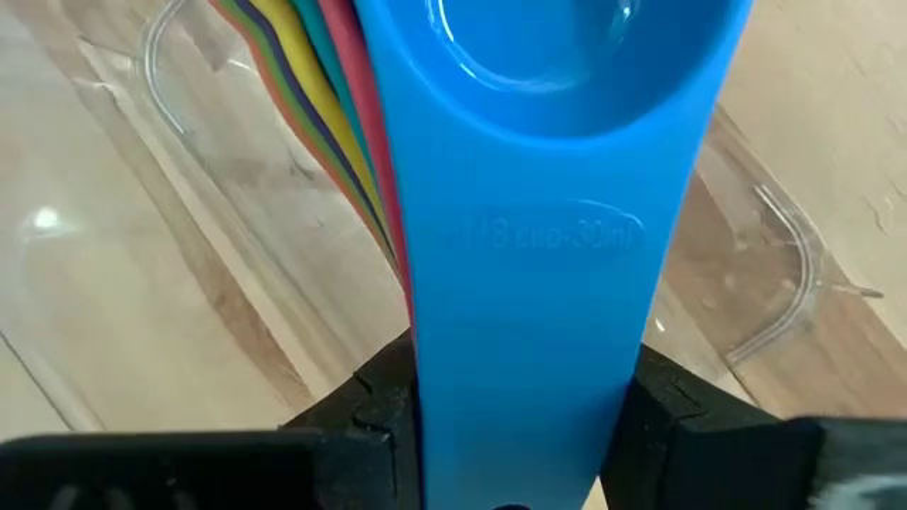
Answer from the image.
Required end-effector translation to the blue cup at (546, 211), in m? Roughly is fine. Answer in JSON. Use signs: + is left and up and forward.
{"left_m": 0.00, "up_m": 0.04, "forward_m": -0.04}
